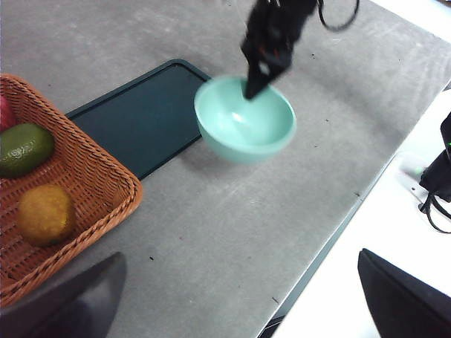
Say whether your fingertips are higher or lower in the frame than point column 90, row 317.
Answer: The fingertips are higher in the frame.
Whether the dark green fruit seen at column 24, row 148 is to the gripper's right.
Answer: No
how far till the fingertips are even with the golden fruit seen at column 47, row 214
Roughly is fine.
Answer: 22 cm from the fingertips.
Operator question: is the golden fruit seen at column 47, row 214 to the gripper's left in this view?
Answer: Yes
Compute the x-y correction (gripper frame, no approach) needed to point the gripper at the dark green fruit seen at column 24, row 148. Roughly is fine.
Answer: It's 27 cm to the left and 4 cm down.
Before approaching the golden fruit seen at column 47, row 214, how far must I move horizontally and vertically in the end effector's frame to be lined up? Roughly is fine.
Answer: The alignment correction needed for the golden fruit seen at column 47, row 214 in the gripper's frame is 21 cm to the left and 9 cm down.
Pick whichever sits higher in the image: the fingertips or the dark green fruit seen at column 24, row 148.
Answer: In the image, the dark green fruit seen at column 24, row 148 appears higher than the fingertips.
